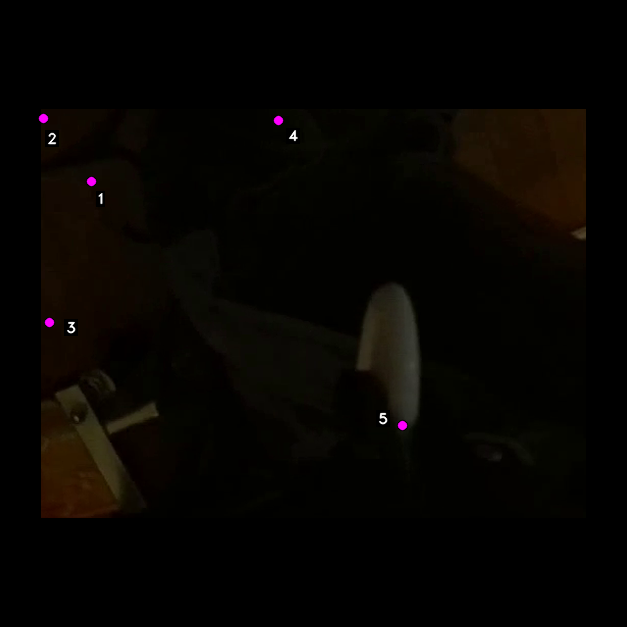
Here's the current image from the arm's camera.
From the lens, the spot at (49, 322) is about 74.0cm away.
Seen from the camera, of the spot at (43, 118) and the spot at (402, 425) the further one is the spot at (43, 118).
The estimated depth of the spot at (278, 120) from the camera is 62.8cm.
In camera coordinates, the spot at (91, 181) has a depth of 70.1cm.
